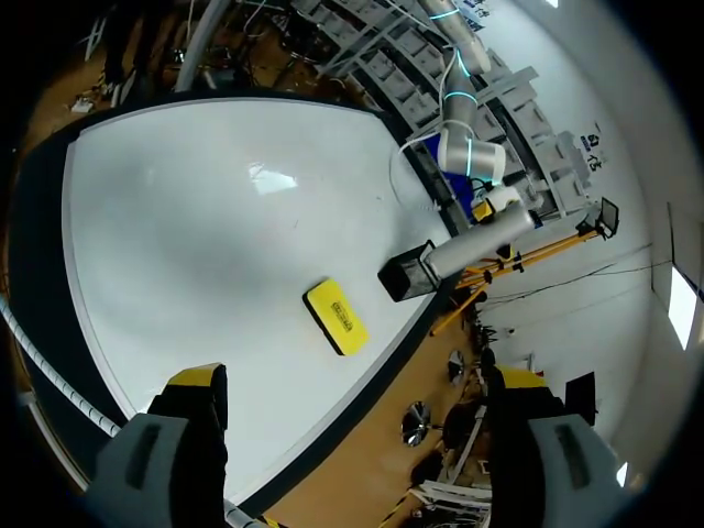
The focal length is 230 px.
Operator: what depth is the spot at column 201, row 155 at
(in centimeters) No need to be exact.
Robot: 26 centimeters.
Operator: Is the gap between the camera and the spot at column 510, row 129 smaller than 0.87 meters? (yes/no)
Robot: No
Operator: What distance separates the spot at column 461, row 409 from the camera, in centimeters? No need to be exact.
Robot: Depth: 125 centimeters.
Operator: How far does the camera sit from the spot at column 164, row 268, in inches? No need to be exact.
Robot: I'd estimate 8 inches.
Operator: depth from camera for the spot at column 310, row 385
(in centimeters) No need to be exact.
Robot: Its depth is about 28 centimeters.
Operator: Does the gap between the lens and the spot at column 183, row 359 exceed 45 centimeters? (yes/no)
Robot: No
